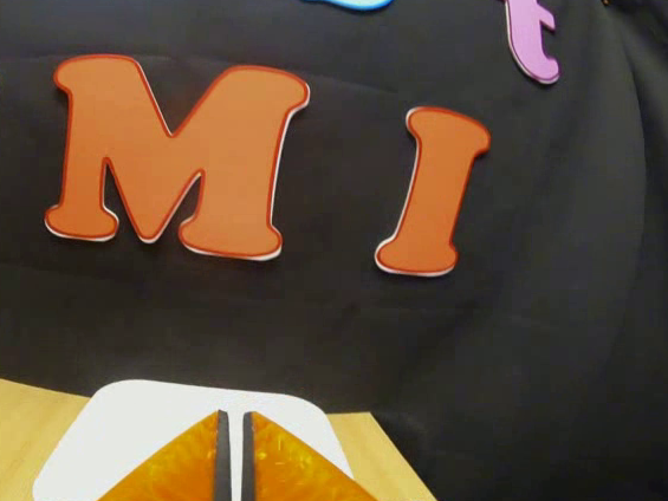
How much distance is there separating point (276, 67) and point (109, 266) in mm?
429

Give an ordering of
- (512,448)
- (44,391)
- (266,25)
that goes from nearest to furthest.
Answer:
1. (266,25)
2. (44,391)
3. (512,448)

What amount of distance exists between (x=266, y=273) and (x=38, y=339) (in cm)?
45.2

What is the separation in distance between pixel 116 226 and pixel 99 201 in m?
0.051

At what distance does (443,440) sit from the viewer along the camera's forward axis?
73.5cm

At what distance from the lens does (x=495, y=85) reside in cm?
56.1

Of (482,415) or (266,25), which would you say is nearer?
(266,25)

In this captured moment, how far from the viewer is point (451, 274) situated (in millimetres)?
636

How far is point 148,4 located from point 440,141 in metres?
0.511

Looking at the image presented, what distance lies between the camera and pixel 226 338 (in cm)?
58.8

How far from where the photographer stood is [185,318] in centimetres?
56.3

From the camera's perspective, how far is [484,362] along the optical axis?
0.708 meters

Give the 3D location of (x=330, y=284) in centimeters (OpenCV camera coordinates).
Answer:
(-0.4, 6.0, 59.6)

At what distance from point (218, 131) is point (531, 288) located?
2.126 feet

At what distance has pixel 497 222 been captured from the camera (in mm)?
626

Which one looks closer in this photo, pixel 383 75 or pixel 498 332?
pixel 383 75

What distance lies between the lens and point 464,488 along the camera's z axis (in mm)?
732

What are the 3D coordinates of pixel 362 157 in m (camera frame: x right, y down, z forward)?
(0.047, -0.153, 0.546)

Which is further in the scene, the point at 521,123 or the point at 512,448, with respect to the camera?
the point at 512,448

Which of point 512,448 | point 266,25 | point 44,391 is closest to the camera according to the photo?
point 266,25

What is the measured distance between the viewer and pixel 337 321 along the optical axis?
61.9 cm

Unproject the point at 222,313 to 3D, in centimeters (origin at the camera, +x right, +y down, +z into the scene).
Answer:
(-17.3, 11.5, 57.4)

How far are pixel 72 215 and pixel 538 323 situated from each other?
88.9 cm
